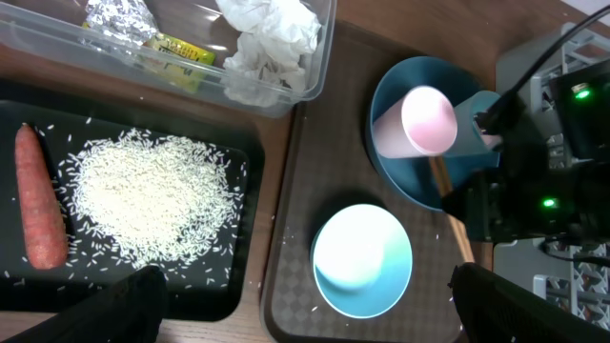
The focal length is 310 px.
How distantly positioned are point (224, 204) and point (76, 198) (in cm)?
13.9

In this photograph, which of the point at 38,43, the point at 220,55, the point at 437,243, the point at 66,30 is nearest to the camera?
the point at 66,30

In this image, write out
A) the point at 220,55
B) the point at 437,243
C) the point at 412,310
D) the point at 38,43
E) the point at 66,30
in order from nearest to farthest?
1. the point at 66,30
2. the point at 38,43
3. the point at 220,55
4. the point at 412,310
5. the point at 437,243

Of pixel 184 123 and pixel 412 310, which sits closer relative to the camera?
pixel 184 123

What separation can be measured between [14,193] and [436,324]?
0.487m

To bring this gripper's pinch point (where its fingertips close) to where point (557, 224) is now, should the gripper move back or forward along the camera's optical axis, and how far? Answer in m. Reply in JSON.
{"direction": "forward", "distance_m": 0.142}

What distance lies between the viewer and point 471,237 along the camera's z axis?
10.97 inches

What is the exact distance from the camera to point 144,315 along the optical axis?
0.084 meters

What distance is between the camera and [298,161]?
374 mm

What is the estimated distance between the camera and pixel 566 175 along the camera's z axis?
0.235 meters

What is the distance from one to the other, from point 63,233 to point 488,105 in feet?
1.533

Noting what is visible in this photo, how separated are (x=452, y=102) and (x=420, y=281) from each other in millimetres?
252

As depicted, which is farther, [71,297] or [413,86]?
[413,86]

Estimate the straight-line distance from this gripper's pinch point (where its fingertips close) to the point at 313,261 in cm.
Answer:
24.7

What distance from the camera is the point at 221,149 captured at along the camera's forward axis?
34.7 centimetres

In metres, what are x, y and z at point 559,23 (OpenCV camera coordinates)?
(0.477, -0.282, 0.581)

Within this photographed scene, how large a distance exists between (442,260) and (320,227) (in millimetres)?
183

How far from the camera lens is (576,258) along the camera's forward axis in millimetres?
358

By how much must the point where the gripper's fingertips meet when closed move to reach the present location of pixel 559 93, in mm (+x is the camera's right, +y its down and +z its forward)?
(168, -85, 108)

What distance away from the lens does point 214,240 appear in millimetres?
330

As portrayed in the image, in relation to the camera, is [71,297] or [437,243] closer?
[71,297]

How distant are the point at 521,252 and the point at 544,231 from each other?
0.200 metres

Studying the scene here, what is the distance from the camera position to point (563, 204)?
23.0 cm

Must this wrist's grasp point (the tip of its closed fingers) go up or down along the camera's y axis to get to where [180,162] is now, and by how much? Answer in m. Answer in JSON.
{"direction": "up", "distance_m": 0.044}

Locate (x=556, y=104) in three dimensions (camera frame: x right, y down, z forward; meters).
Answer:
(0.169, -0.046, 0.208)

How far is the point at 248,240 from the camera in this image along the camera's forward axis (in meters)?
0.335

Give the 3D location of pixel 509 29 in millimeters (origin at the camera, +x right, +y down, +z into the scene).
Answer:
(354, -251, 536)
